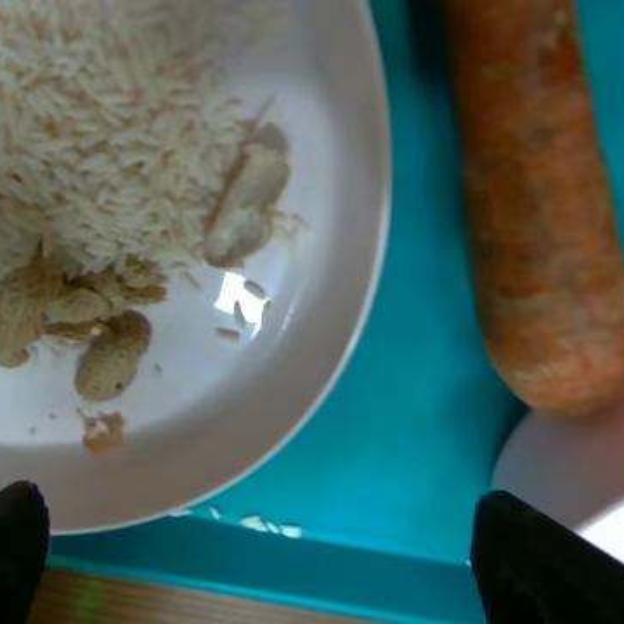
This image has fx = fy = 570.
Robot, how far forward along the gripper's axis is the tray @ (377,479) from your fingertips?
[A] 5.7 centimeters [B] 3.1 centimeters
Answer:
A
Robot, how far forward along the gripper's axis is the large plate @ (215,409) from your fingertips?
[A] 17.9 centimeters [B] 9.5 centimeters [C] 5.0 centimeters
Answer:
C
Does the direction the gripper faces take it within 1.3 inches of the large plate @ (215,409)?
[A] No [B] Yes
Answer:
B
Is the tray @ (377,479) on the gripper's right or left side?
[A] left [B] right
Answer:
B
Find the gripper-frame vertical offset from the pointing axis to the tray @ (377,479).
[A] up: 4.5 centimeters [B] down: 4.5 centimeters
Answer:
B
